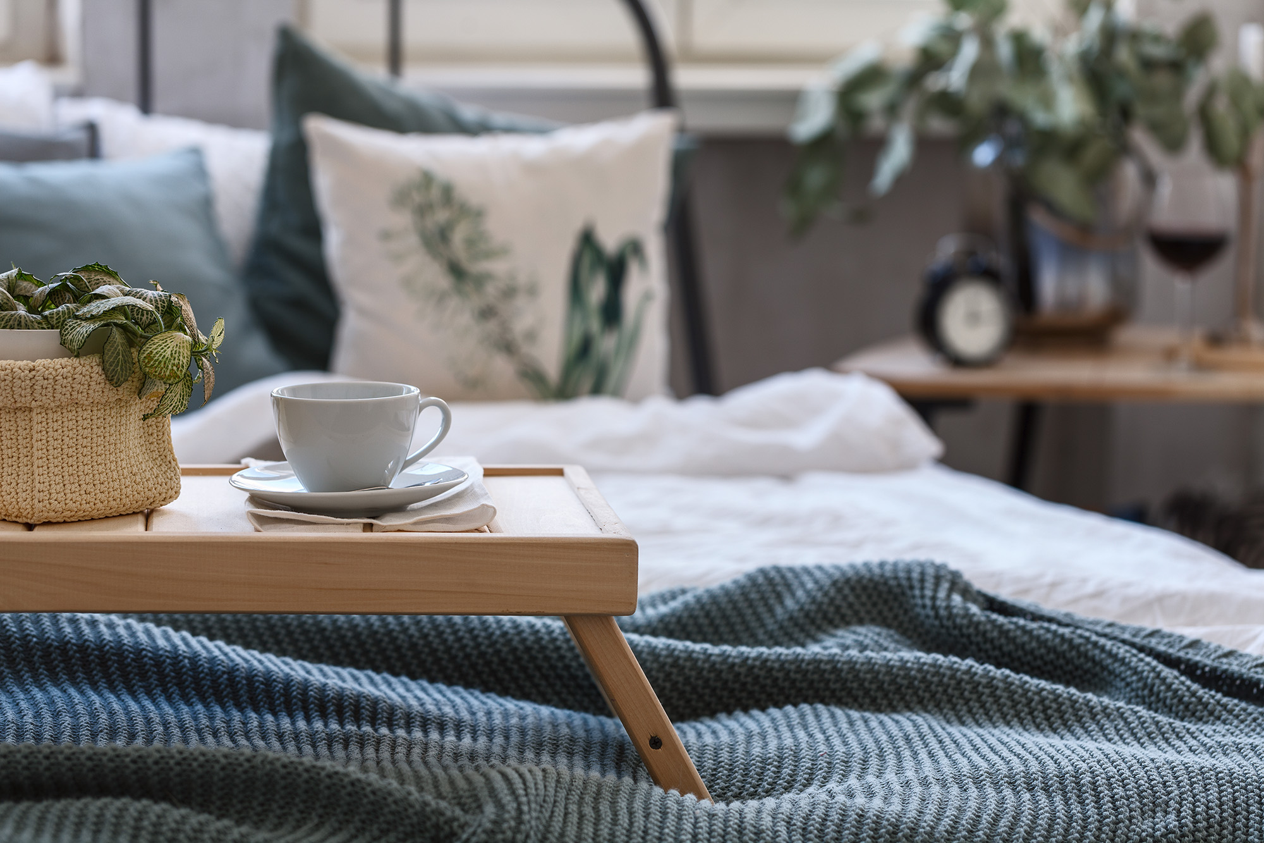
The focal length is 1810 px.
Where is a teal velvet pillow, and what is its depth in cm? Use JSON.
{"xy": [291, 191], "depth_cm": 207.1}
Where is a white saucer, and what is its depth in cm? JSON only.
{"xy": [347, 503], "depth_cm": 112.4}
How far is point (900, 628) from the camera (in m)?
1.335
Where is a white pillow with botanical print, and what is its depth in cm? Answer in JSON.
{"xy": [498, 256], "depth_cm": 194.5}
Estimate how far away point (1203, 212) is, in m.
2.380
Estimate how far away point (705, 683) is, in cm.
125.5
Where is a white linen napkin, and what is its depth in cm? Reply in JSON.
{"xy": [409, 520], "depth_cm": 111.1}
